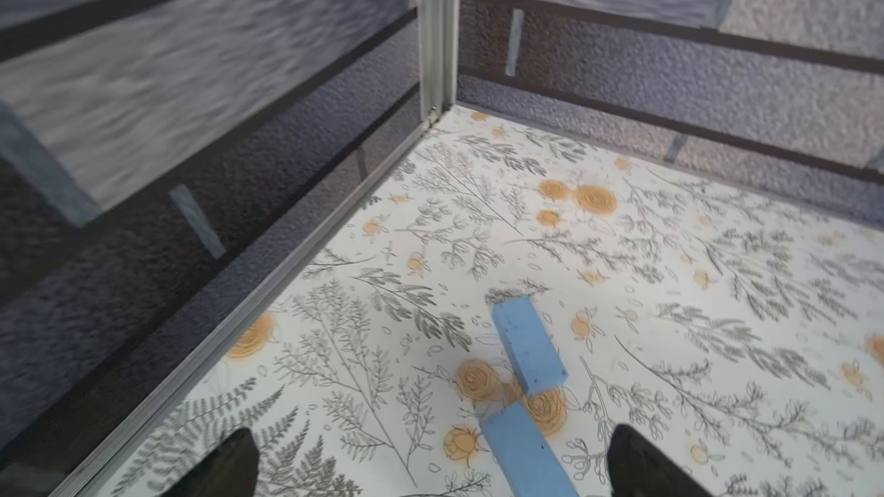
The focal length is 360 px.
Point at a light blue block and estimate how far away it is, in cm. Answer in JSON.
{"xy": [537, 478], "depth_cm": 20.0}
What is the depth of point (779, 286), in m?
0.29
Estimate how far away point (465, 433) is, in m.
0.23
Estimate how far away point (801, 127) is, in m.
0.33
